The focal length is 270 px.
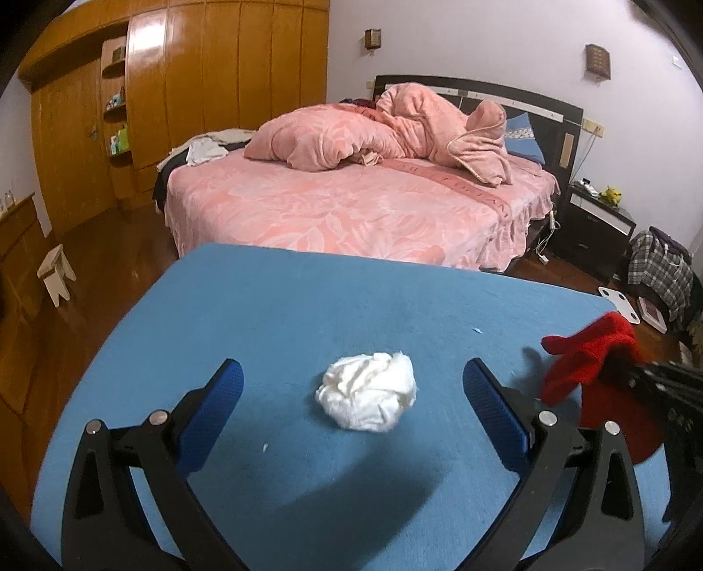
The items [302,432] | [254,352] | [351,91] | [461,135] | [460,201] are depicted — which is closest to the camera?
[302,432]

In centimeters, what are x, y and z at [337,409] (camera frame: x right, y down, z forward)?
(-0.9, 6.3, 13.1)

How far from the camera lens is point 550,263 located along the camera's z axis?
4.265 feet

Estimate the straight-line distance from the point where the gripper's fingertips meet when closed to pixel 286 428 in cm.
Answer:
7.0

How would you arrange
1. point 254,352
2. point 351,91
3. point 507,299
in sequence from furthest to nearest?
1. point 351,91
2. point 507,299
3. point 254,352

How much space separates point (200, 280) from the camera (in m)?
0.26

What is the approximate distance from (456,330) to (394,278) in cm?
8.4

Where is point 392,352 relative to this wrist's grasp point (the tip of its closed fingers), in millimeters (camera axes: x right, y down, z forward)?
(30, 14, 70)

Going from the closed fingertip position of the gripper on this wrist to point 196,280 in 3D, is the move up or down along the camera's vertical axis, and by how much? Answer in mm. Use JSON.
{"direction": "up", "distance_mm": 44}

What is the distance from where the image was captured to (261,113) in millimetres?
2384

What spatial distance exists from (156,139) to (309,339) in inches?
109.87

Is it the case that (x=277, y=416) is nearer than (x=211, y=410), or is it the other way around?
(x=211, y=410)

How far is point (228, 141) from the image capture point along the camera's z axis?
1197 mm

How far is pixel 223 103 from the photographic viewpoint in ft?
6.64

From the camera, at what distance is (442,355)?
19.8 centimetres

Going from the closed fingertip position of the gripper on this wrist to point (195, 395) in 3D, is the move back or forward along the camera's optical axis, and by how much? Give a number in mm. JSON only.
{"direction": "back", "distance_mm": 54}

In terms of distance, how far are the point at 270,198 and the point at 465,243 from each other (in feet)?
1.41

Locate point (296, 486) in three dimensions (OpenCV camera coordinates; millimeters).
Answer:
(-32, 111, 119)

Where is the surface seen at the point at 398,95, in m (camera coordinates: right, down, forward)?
(0.203, -0.878, 0.985)

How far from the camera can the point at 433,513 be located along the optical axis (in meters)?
0.11

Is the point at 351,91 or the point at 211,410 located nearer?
the point at 211,410

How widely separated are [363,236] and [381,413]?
1.157 ft

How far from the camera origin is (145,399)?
0.480 feet

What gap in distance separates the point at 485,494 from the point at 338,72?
3580mm

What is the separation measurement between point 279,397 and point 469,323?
0.554 feet

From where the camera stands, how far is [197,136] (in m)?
1.12

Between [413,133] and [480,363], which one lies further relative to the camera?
[413,133]
